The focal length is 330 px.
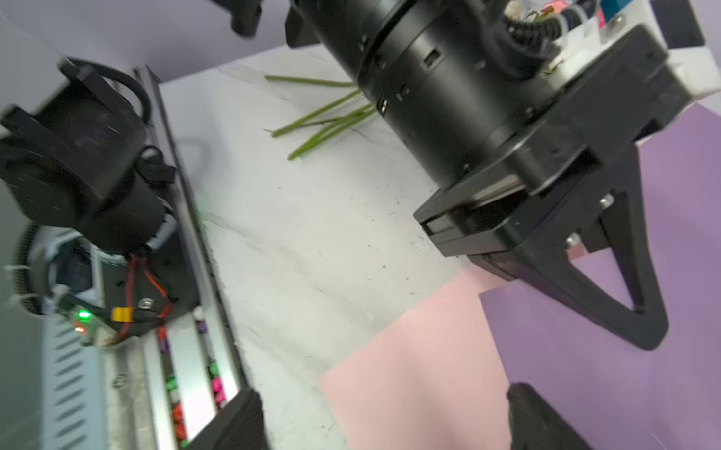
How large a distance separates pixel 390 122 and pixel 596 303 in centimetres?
9.9

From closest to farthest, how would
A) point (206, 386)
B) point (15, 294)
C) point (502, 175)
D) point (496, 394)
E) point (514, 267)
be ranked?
point (502, 175) → point (514, 267) → point (496, 394) → point (206, 386) → point (15, 294)

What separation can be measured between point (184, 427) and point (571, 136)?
0.29m

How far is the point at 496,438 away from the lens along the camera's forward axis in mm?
227

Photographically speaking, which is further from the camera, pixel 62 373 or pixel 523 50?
pixel 62 373

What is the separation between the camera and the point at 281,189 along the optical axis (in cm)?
36.3

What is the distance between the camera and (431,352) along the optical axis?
0.26 meters

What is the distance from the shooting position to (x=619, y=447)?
21.6cm

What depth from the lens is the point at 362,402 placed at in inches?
9.67

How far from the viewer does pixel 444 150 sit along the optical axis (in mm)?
118

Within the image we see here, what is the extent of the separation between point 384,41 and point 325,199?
0.802ft

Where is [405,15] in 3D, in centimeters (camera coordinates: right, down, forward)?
(1.5, -6.7, 11.0)

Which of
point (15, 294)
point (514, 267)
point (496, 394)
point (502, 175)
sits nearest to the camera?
point (502, 175)

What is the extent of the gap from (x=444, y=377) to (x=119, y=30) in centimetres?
58.5

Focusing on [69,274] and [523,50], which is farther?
[69,274]

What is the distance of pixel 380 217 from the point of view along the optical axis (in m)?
0.33

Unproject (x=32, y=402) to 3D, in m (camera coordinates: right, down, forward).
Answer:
(-0.240, 0.122, 0.263)

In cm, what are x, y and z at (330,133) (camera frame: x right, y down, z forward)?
(-3.5, -10.6, 40.5)

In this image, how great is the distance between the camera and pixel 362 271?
0.994 ft

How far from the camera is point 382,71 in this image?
118 mm

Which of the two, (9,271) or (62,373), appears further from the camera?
(9,271)

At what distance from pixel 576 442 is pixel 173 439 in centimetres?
26.5

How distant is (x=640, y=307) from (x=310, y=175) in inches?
12.15
